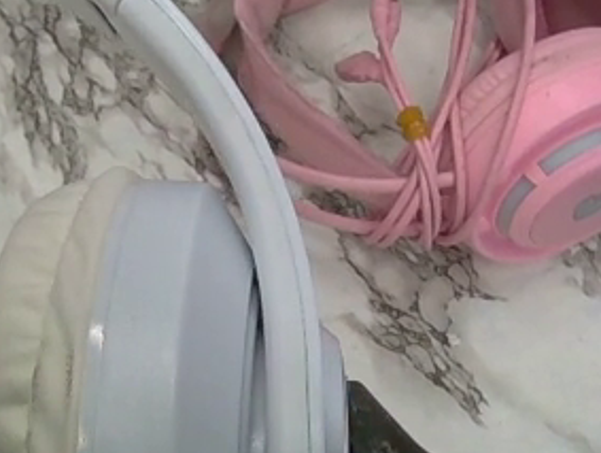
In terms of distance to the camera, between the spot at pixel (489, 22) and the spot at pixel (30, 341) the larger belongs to the spot at pixel (489, 22).
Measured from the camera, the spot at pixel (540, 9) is 384 millimeters away.
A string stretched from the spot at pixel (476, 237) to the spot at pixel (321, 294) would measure 72 millimeters.
